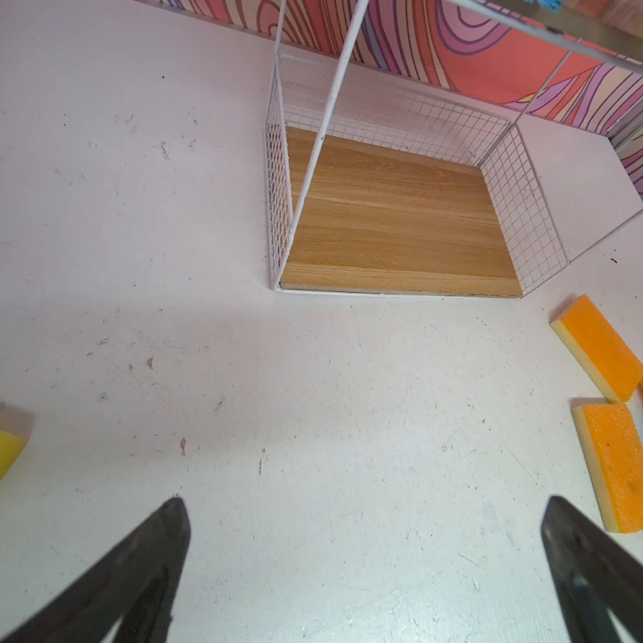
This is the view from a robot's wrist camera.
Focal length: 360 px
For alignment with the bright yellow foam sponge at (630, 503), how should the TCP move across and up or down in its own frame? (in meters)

Move the gripper 0.271 m right and 0.233 m down.

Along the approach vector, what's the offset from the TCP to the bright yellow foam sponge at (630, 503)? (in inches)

Looks like 7.1 in.

